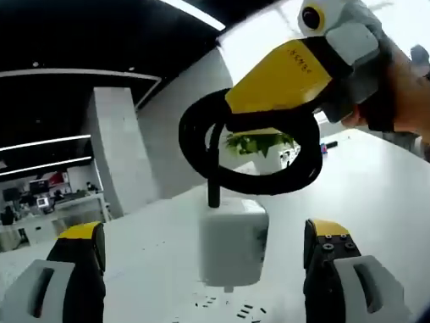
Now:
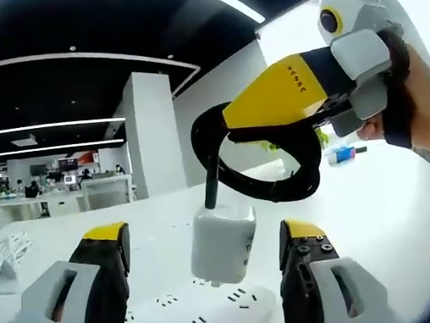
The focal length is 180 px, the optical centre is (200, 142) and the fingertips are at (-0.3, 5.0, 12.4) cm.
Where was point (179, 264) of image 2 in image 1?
[176, 283]
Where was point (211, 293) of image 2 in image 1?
[218, 313]
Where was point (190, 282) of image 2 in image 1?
[192, 305]
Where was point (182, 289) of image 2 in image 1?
[186, 313]
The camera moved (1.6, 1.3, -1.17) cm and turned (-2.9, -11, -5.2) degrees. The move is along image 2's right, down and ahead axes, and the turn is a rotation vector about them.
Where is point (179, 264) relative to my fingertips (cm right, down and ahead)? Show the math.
Match in image 1: (176, 283)
Lens distortion: too large to triangulate
Estimated depth ≈ 22.8 cm
Right of the camera ≈ -3.3 cm
Down from the camera ≈ 18.7 cm
From the fingertips = (right, down, depth) - fingertips = (-3.3, 18.7, 22.8) - (-0.3, 5.0, 12.4) = (-3.0, 13.7, 10.4) cm
Between the fingers? no
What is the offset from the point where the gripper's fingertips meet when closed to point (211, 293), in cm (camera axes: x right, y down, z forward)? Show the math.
Match in image 1: (218, 313)
Lens distortion: too large to triangulate
Estimated depth ≈ 14.9 cm
Right of the camera ≈ 1.2 cm
Down from the camera ≈ 17.0 cm
From the fingertips = (right, down, depth) - fingertips = (1.2, 17.0, 14.9) - (-0.3, 5.0, 12.4) = (1.5, 12.0, 2.5) cm
Between the fingers? no
